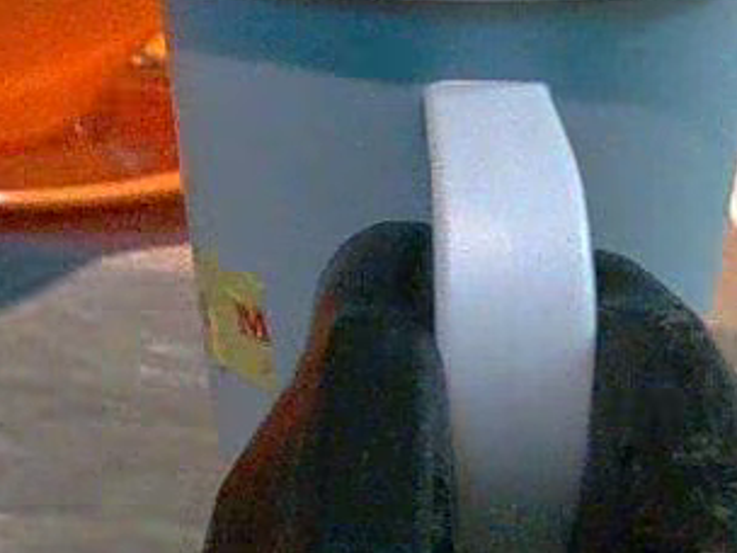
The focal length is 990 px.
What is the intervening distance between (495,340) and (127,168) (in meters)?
0.186

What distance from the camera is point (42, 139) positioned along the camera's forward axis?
259 millimetres

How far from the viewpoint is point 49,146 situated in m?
0.256

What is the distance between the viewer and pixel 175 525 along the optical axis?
0.262 metres

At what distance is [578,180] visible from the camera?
80 mm

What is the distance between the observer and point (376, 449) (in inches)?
2.50

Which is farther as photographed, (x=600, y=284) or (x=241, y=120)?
(x=241, y=120)

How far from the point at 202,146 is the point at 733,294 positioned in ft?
0.526

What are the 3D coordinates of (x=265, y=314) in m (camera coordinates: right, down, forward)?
(-0.014, 0.005, 0.133)

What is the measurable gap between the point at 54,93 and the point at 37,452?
92 mm

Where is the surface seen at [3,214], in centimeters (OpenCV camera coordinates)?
(-8.3, -1.4, 22.6)

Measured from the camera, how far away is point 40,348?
24.1 cm

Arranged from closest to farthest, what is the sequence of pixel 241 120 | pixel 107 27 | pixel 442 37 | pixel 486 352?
pixel 486 352
pixel 442 37
pixel 241 120
pixel 107 27

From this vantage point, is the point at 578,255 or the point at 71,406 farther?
the point at 71,406

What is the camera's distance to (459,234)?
0.246 ft

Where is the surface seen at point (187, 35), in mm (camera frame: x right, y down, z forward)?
(-22, -29, 118)

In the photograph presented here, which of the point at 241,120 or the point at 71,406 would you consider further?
the point at 71,406

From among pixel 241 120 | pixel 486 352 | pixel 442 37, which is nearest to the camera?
pixel 486 352

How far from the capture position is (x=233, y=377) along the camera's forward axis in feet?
0.482

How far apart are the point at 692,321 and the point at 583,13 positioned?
33mm

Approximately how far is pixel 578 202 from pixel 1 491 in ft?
0.738

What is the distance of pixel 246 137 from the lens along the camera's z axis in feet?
0.382
